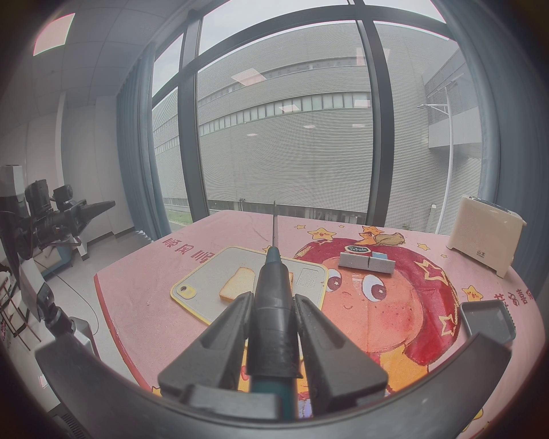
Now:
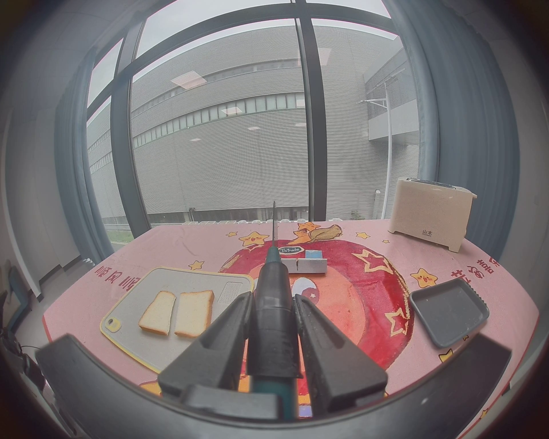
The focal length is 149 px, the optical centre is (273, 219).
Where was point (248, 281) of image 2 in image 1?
[323, 270]
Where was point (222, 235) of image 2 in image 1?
[291, 227]
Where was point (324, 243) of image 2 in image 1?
[388, 248]
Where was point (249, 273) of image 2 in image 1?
[323, 263]
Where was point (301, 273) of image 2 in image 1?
[370, 270]
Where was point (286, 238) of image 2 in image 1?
[353, 238]
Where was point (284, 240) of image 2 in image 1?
[351, 239]
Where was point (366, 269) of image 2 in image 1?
[426, 277]
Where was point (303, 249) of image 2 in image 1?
[370, 250]
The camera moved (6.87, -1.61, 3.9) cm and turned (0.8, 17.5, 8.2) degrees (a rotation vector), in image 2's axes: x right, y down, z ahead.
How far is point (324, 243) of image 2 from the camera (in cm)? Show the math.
Same point in image 1: (388, 248)
Lens distortion: too large to triangulate
Depth by eye ~ 36.3 cm
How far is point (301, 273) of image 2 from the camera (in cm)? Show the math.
Same point in image 1: (370, 270)
Lens distortion: too large to triangulate
Depth by eye ~ 27.1 cm
